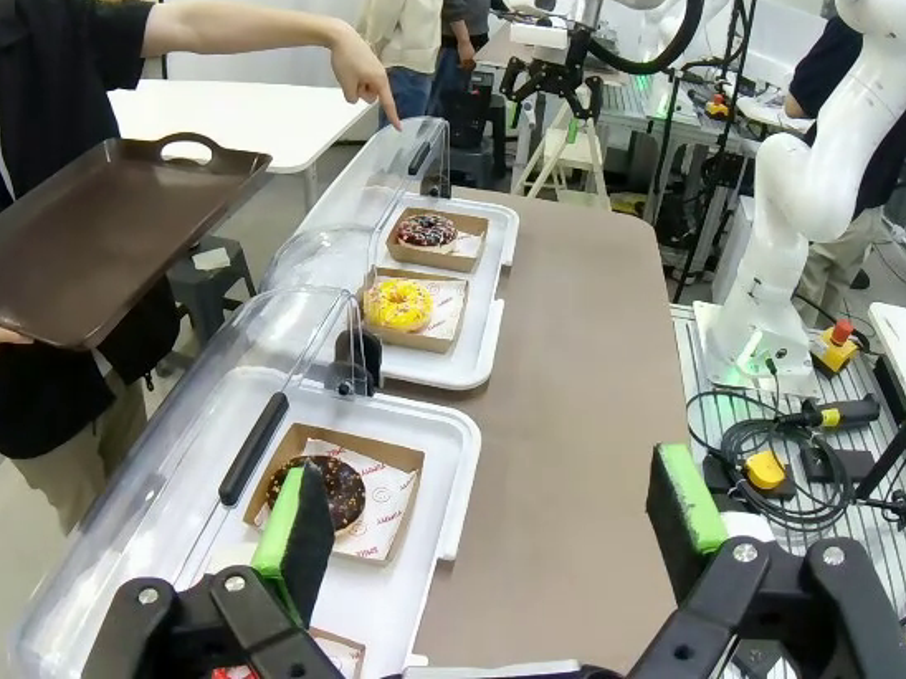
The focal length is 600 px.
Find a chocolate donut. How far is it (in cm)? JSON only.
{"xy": [427, 228], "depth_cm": 93.7}
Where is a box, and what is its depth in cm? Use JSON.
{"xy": [460, 261], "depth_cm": 88.6}
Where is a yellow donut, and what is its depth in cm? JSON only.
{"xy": [397, 306], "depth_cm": 76.7}
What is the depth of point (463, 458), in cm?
59.0
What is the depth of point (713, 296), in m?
2.534
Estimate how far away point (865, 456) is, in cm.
78.2
